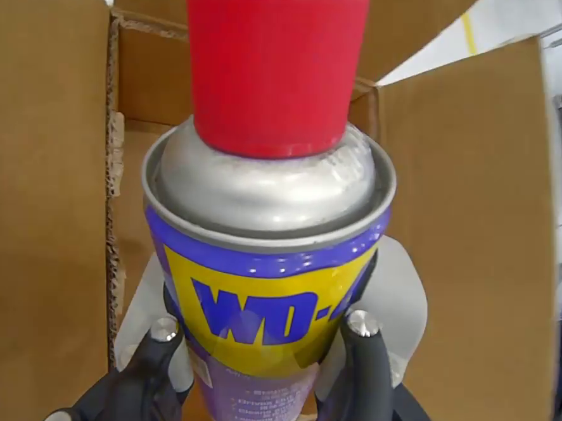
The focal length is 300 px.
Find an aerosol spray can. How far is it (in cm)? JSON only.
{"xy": [268, 197], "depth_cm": 6.2}
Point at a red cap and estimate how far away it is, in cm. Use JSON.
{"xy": [276, 37], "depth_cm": 4.9}
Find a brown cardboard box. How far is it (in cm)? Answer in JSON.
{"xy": [3, 81], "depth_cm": 12.1}
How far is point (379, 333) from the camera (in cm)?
8.5
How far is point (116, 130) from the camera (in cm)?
19.5
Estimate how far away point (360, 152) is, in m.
0.072
